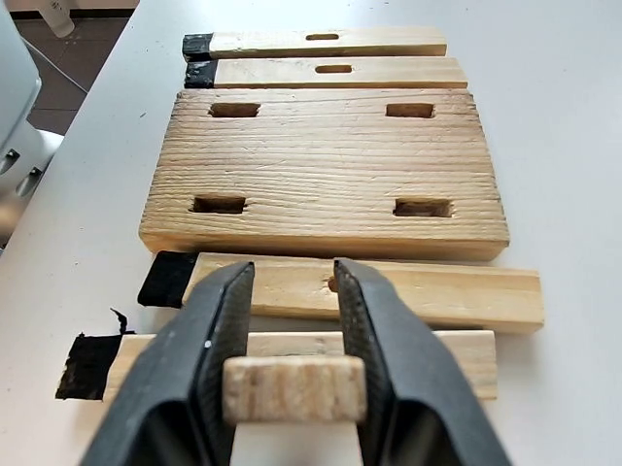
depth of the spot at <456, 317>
14.0 cm
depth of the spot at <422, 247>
15.9 cm
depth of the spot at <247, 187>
17.3 cm
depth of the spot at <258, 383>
6.2 cm
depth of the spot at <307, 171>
17.5 cm
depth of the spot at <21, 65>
21.0 cm
